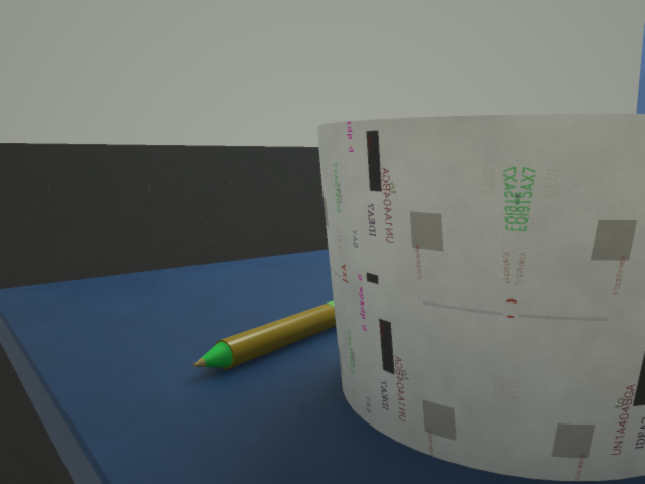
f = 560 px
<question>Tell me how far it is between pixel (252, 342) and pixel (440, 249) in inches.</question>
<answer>6.4</answer>
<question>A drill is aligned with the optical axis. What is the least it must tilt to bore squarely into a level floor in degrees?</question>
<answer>81</answer>
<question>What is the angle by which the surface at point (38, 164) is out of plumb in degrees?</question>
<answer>0</answer>
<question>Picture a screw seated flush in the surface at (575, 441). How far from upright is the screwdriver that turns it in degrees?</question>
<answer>84</answer>
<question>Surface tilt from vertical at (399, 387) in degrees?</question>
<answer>6</answer>
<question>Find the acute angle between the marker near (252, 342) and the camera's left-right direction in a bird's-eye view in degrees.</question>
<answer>52</answer>
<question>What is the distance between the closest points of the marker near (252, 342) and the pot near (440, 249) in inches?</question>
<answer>1.6</answer>
